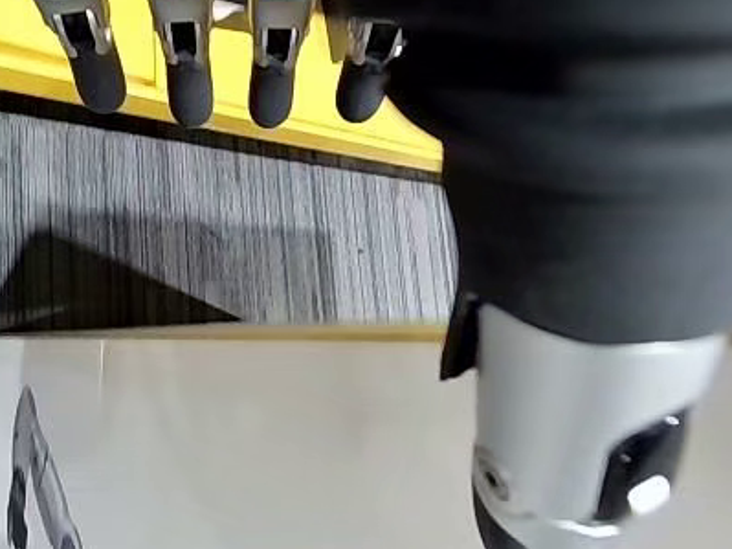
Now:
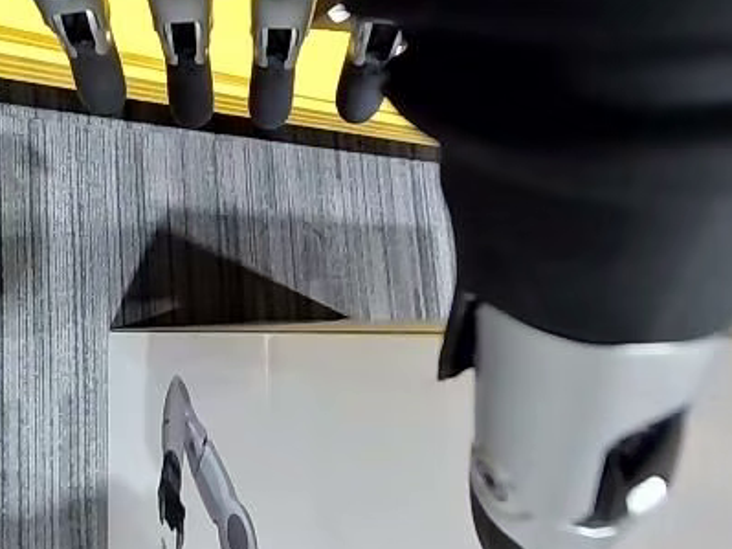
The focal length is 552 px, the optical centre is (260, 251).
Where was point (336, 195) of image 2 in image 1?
[235, 197]
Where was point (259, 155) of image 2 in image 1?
[153, 154]
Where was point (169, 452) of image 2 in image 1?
[17, 468]
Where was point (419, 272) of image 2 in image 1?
[317, 276]
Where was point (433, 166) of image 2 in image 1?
[334, 171]
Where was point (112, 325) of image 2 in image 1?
out of view
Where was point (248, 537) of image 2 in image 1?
out of view
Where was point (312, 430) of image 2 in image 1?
[130, 444]
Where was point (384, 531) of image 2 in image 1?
out of view
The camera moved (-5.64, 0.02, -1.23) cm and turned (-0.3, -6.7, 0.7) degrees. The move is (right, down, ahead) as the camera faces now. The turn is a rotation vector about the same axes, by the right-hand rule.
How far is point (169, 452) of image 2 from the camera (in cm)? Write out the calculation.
Match in image 1: (17, 468)
Lens distortion: small
With the camera's turn undone = (17, 468) rotated by (0.3, 6.7, -0.7) degrees = (93, 458)
Shift in x = 93 - 169 = -76 px
Pixels from centre = 93 - 260 = -167 px
Depth = (focal length * move right - pixels from centre * move ahead) / shift = (552 * (-5.64) - (-167) * (-1.23)) / (-76) = (-3113.28 - 205.41) / (-76) = -3318.69 / (-76) = 43.7 cm
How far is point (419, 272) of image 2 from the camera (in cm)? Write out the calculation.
Match in image 1: (317, 276)
Lens distortion: small
With the camera's turn undone = (317, 276) rotated by (0.3, 6.7, -0.7) degrees = (384, 272)
Shift in x = 384 - 419 = -35 px
Pixels from centre = 384 - 260 = 124 px
Depth = (focal length * move right - pixels from centre * move ahead) / shift = (552 * (-5.64) - 124 * (-1.23)) / (-35) = (-3113.28 - (-152.52)) / (-35) = -2960.76 / (-35) = 84.6 cm
